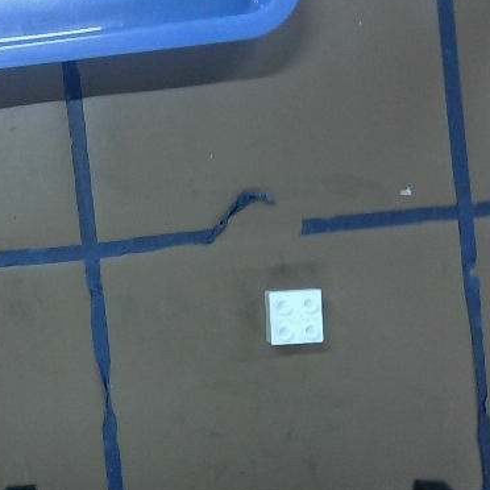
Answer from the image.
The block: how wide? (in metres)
0.034 m
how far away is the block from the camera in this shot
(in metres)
Roughly 0.368 m from the viewpoint.
